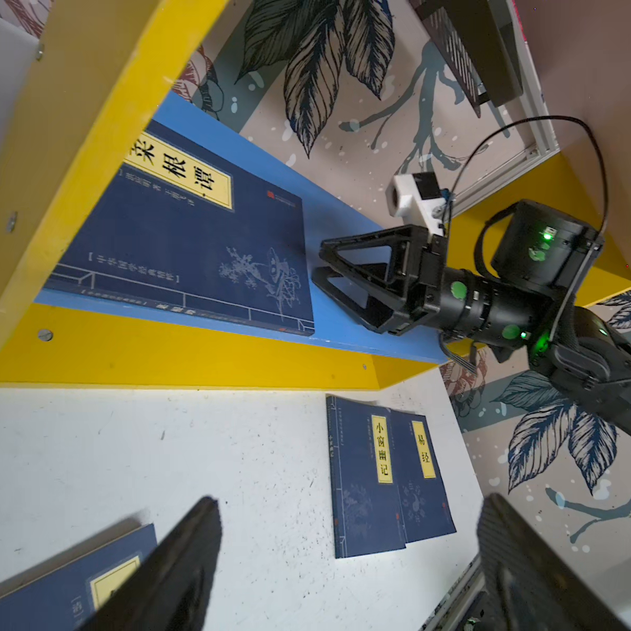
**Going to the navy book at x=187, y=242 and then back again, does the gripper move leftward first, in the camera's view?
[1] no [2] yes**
[2] yes

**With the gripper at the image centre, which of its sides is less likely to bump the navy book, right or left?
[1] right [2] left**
[1] right

